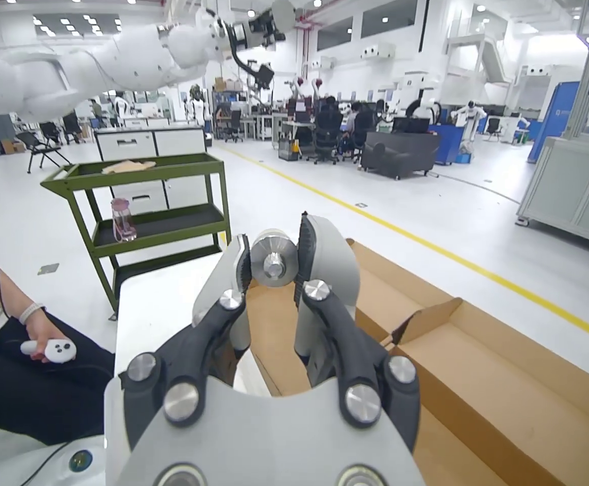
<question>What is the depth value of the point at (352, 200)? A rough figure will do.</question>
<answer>2.7 m</answer>
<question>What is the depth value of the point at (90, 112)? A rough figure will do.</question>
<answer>4.3 m</answer>
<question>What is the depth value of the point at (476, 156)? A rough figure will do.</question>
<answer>4.5 m</answer>
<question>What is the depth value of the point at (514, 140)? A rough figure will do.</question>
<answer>4.9 m</answer>
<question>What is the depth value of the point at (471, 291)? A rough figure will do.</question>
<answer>1.5 m</answer>
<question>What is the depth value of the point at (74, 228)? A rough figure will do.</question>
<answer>2.1 m</answer>
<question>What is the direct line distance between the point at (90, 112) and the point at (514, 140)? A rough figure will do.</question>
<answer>8.7 m</answer>
